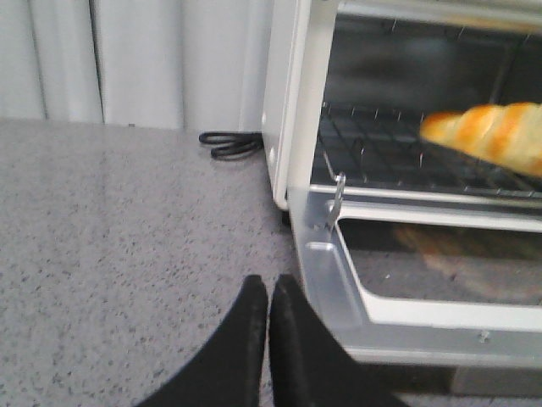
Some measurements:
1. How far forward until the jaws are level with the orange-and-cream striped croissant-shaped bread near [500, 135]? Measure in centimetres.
20.7 cm.
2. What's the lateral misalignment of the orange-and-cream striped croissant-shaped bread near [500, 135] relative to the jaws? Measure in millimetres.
173 mm right.
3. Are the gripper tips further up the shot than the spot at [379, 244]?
No.
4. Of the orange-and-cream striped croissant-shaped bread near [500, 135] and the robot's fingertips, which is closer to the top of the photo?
The orange-and-cream striped croissant-shaped bread near [500, 135].
